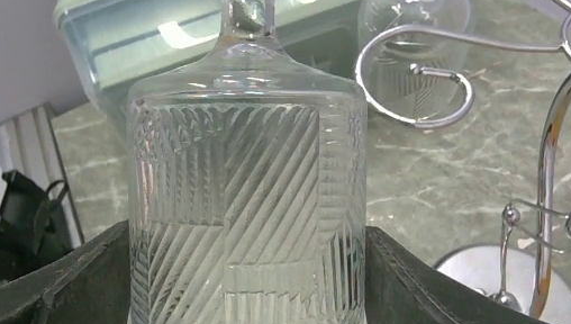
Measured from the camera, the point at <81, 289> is 3.8 inches away.
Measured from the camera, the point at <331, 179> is 4.7 inches away.
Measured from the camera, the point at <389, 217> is 21.4 inches away.
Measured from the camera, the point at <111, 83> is 19.1 inches away.
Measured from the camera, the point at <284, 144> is 4.4 inches away.
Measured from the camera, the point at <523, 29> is 27.7 inches away.
